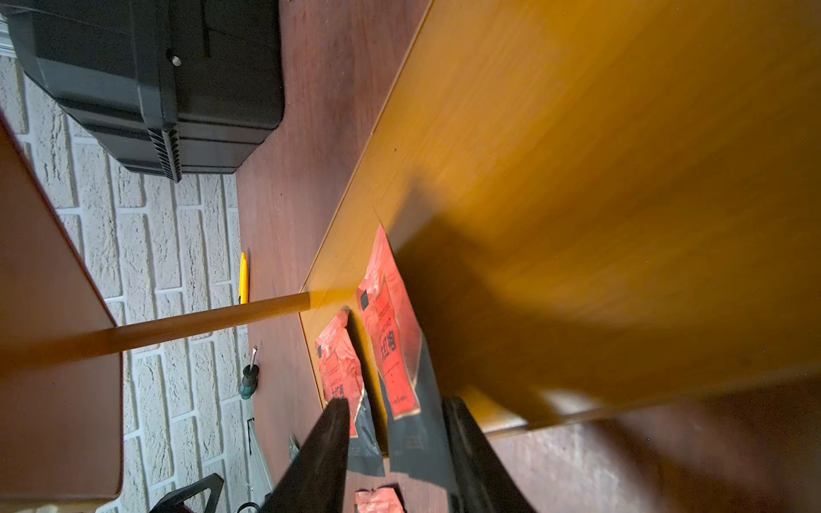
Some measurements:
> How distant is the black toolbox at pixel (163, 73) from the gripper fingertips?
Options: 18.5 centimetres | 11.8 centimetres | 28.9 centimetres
28.9 centimetres
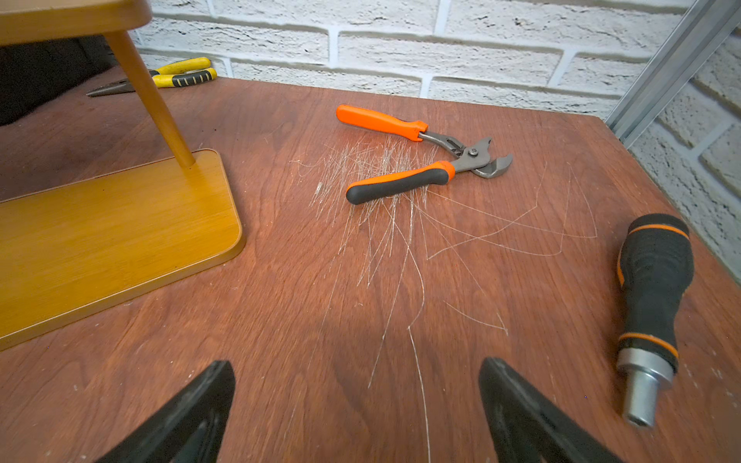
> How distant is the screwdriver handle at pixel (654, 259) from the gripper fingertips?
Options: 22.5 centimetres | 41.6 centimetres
22.5 centimetres
